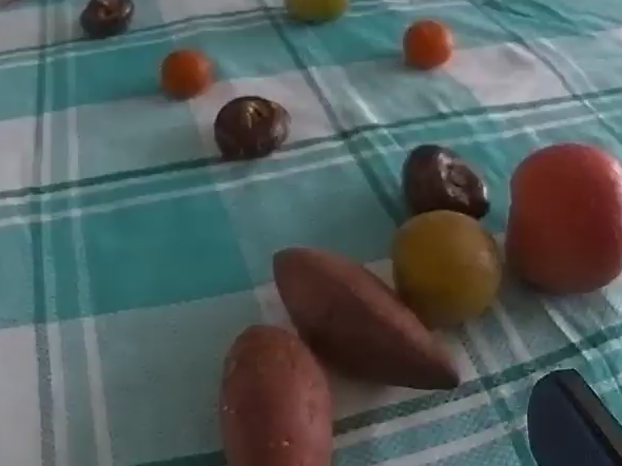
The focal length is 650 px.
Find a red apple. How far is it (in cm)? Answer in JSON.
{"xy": [565, 240], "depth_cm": 25.4}
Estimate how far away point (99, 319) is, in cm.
28.4
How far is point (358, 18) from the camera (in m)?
0.498
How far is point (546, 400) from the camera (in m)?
0.104
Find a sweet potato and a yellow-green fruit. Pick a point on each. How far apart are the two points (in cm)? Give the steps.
Sweet potato: pixel (277, 407), depth ≈ 21.2 cm
Yellow-green fruit: pixel (448, 265), depth ≈ 25.2 cm
Gap across the image ≈ 8.2 cm
Depth gap = 25.2 − 21.2 = 4.0 cm
Distance = √(gap across the image² + depth gap²) = √(8.2² + 4.0²) = 9.1 cm
